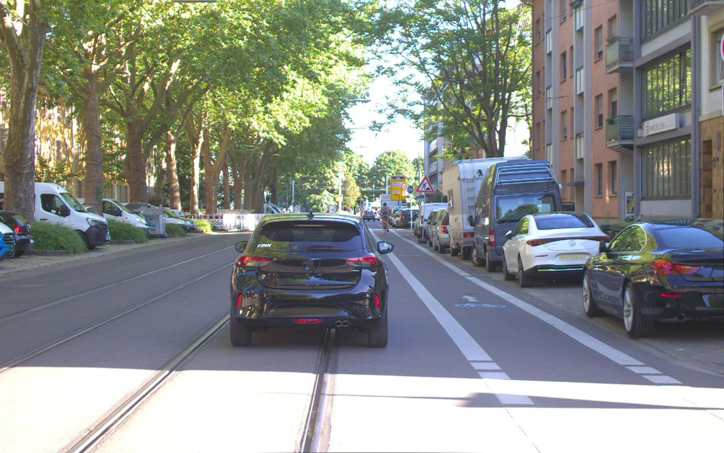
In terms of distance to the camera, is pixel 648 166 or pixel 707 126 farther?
pixel 648 166

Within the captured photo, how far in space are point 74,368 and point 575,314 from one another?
905 centimetres

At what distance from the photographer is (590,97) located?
58.5 metres

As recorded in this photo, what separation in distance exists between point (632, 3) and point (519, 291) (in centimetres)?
2802

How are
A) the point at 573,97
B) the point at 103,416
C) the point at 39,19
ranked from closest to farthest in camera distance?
the point at 103,416 < the point at 39,19 < the point at 573,97

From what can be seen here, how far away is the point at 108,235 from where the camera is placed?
1774 inches

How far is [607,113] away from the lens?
2182 inches

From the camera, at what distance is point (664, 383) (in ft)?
37.9

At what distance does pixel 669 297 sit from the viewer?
14.0 metres

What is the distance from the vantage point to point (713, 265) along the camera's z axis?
14.4m

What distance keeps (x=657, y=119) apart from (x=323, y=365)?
35.9m

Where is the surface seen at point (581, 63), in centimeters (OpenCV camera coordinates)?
(1059, -748, 6167)

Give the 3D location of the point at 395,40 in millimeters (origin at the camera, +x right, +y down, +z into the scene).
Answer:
(1894, -9502, 68286)

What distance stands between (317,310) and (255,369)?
44.2 inches

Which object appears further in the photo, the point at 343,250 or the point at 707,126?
the point at 707,126

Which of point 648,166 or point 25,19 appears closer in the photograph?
point 25,19

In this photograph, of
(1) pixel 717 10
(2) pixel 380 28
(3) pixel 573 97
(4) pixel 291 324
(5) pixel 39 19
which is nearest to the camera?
(4) pixel 291 324

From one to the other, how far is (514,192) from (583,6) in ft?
105

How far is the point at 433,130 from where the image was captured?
6742cm

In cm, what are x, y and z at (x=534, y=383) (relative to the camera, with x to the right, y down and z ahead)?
(155, 142, 1142)

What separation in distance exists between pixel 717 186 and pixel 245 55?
24.8 meters

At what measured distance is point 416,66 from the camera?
233 ft

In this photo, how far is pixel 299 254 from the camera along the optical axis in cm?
1313
